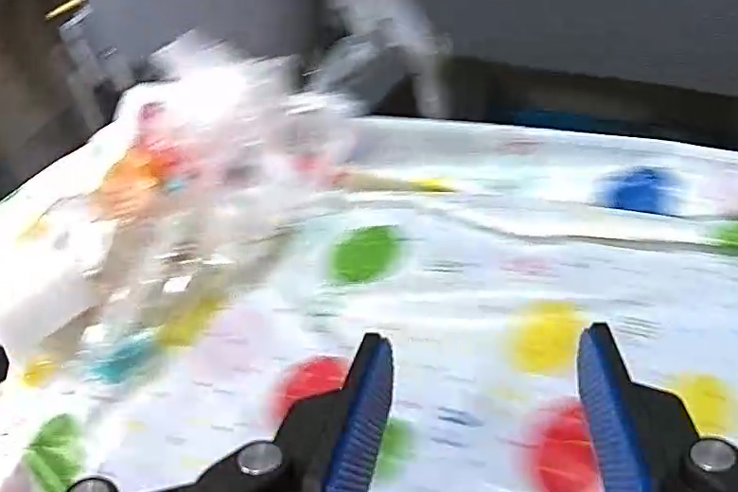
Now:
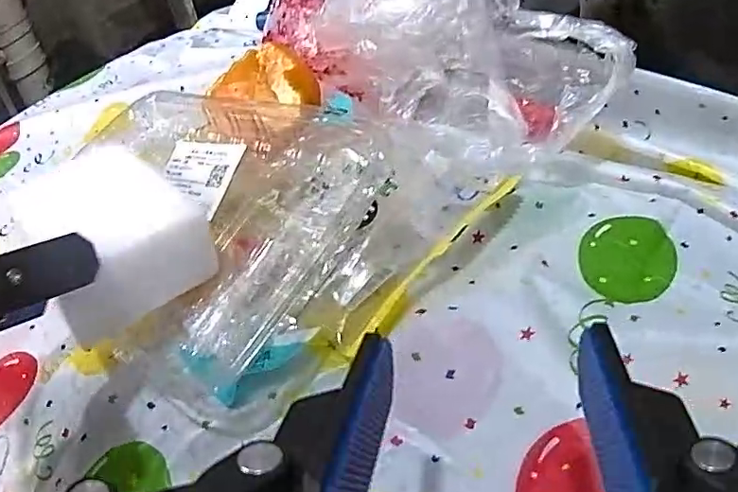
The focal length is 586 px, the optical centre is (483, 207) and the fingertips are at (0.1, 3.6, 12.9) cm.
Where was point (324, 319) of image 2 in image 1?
[163, 321]
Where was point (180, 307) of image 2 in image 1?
[80, 330]
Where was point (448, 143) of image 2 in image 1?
[243, 199]
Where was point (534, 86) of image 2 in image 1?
[303, 147]
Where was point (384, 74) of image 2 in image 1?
[208, 157]
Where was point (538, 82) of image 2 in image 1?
[303, 144]
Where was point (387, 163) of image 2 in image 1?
[202, 218]
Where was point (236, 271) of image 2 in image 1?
[111, 302]
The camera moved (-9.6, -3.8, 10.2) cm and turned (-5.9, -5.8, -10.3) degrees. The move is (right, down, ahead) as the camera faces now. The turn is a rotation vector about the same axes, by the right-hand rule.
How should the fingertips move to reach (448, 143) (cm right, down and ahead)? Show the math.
In image 1: (243, 199)
Lens distortion: too large to triangulate
Depth ~ 26.3 cm
Right of the camera = (x - centre x) * depth / focal length = (448 - 483) * 26.3 / 586 = -1.6 cm
Down from the camera = (y - centre y) * depth / focal length = (143 - 207) * 26.3 / 586 = -2.9 cm
Offset = (right, down, depth) - fingertips = (-1.6, -2.9, 26.3) - (0.1, 3.6, 12.9) = (-1.7, -6.5, 13.4) cm
Between the fingers? no
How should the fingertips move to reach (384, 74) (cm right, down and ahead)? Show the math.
In image 1: (208, 157)
Lens distortion: too large to triangulate
Depth ~ 28.8 cm
Right of the camera ~ -5.0 cm
Down from the camera ~ -6.7 cm
Offset = (right, down, depth) - fingertips = (-5.0, -6.7, 28.8) - (0.1, 3.6, 12.9) = (-5.1, -10.3, 15.9) cm
Between the fingers? no
